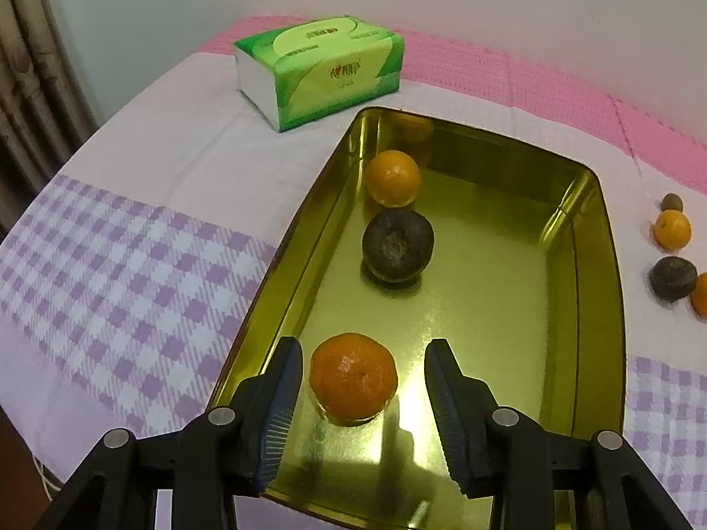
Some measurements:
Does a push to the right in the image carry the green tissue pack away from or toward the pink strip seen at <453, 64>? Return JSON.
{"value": "toward"}
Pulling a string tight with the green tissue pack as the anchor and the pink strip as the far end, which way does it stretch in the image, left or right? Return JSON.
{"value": "right"}
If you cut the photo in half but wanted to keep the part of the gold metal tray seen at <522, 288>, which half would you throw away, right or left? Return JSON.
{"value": "left"}
